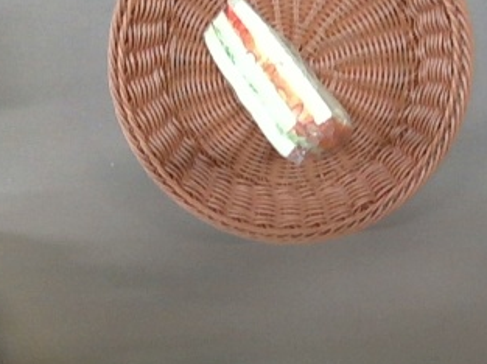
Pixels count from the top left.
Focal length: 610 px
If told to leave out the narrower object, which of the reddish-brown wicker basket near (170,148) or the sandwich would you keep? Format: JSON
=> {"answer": "the reddish-brown wicker basket"}
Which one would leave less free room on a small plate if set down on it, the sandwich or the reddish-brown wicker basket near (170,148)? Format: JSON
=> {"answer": "the reddish-brown wicker basket"}
